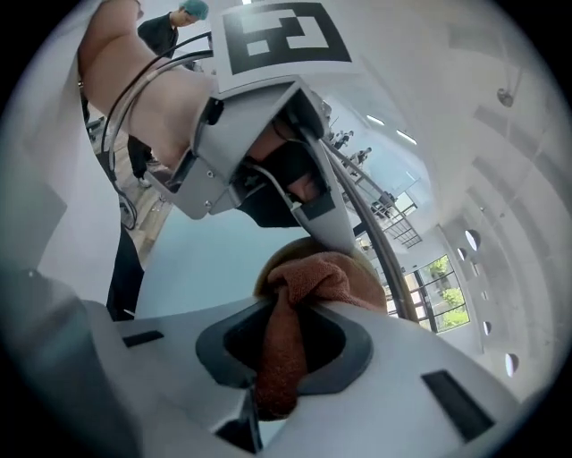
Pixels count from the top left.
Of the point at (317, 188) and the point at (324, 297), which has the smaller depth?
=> The point at (324, 297).
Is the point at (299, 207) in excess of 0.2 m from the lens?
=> No.
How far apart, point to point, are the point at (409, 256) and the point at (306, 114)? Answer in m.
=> Approximately 8.090 m.
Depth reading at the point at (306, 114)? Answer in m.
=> Approximately 0.076 m.
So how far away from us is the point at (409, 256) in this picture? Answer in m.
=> Approximately 5.255 m.
